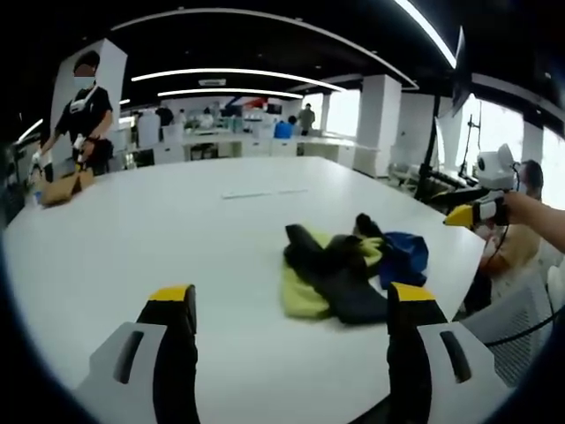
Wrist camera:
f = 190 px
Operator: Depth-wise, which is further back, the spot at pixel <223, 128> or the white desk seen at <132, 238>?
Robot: spot at pixel <223, 128>
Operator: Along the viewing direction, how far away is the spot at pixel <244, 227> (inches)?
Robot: 15.7
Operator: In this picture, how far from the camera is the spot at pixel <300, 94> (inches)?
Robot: 236.5
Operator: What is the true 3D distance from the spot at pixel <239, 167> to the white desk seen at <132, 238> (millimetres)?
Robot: 640
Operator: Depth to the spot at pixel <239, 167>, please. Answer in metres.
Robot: 0.872
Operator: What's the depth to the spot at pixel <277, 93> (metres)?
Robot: 5.856
